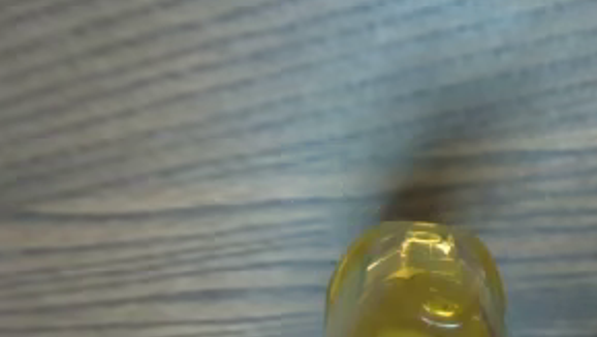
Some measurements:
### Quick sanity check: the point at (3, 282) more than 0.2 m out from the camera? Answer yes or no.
yes

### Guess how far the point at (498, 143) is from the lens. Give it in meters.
0.221 m

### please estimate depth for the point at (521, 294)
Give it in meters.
0.223 m

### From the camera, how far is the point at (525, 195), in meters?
0.220 m

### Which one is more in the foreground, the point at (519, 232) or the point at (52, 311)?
the point at (519, 232)

